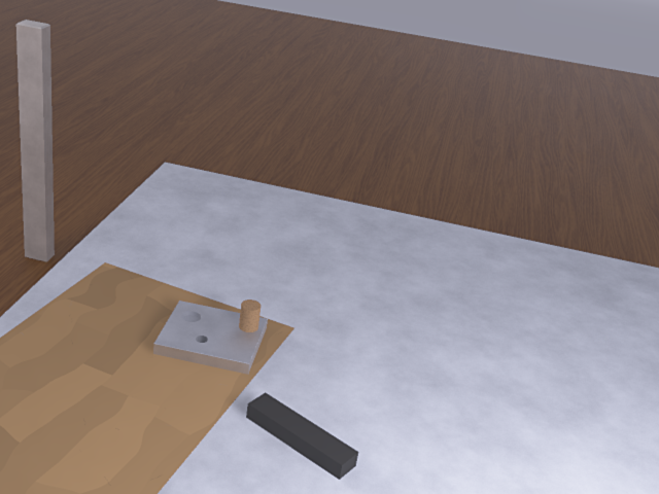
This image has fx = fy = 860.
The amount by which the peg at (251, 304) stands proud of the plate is 31 mm.
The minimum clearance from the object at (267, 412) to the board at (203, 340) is 56 mm.
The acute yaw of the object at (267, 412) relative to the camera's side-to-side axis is 38 deg.
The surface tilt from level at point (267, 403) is 0 deg.
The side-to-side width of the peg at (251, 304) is 24 mm.
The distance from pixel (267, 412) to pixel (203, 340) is 152 mm.
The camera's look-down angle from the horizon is 28 deg.
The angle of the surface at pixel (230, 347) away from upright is 90 deg.
